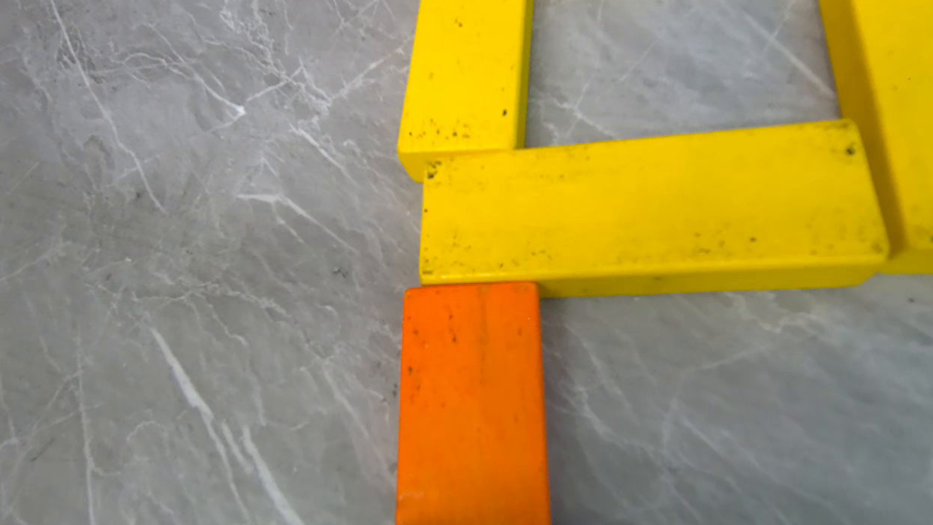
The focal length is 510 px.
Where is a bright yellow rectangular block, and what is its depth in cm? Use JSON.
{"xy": [749, 209], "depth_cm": 10.1}
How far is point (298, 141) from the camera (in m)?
0.149
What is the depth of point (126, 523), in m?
0.121
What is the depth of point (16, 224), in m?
0.162
